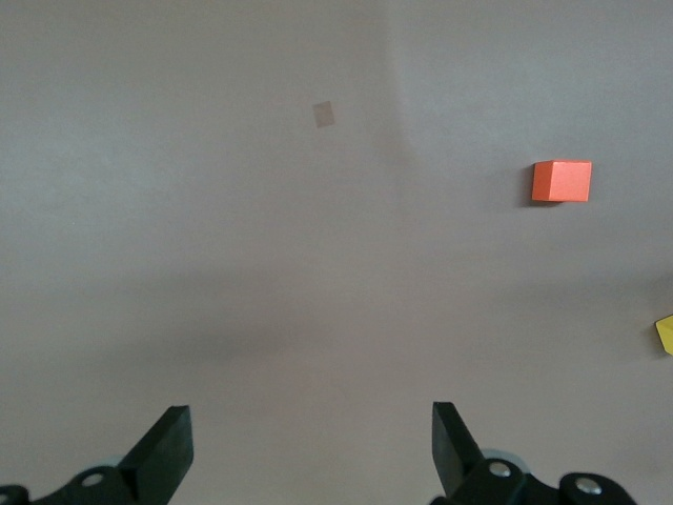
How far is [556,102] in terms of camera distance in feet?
1.719

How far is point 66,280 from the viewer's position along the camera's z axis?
0.569 m

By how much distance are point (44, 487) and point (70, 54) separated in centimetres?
63.3

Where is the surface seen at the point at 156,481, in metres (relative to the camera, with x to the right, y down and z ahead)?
(-0.055, 0.067, 0.122)

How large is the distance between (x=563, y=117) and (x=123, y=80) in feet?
1.882

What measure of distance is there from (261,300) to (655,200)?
0.553 metres

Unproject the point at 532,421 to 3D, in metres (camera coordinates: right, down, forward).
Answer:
(0.285, 0.243, 0.598)

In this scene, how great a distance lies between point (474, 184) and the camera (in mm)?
542

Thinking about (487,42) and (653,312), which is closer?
(487,42)

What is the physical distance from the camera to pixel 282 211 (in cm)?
55.1

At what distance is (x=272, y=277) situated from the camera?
56.6 cm

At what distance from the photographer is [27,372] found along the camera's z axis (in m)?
0.592

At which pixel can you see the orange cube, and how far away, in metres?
(559, 182), 0.494 metres

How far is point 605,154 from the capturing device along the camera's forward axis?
1.752 ft

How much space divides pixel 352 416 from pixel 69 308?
0.435 meters

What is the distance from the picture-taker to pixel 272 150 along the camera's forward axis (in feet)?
1.763

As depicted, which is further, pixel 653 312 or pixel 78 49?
pixel 653 312
